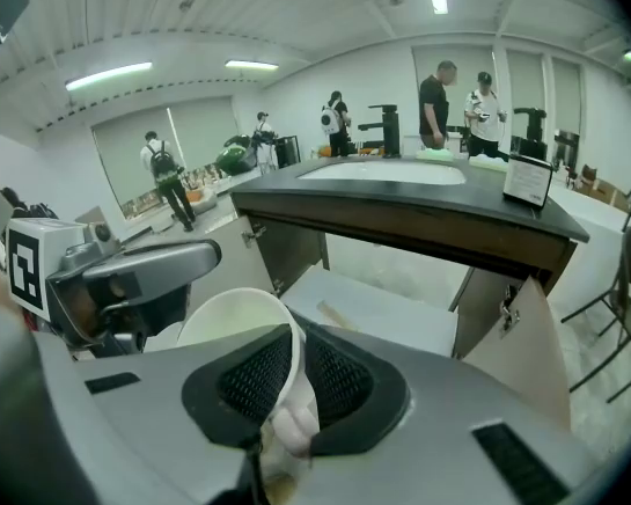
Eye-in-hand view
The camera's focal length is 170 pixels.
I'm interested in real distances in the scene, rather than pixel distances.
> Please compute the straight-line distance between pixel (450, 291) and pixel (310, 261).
approx. 87.4cm
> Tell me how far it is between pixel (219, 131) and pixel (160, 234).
approx. 298.0cm
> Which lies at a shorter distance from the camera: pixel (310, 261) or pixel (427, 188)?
pixel (427, 188)
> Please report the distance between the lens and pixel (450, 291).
approx. 93.2cm
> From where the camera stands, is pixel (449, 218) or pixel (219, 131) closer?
pixel (449, 218)
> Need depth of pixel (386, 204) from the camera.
approx. 25.2cm
